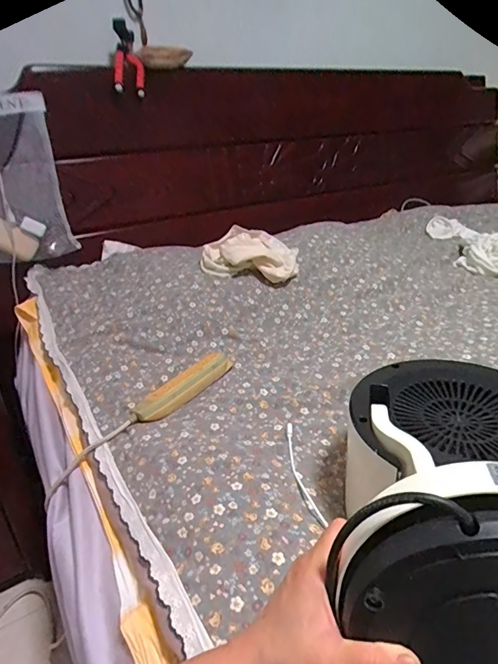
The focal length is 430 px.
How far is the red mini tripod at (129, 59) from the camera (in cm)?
102.7
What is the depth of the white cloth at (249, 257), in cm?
91.7
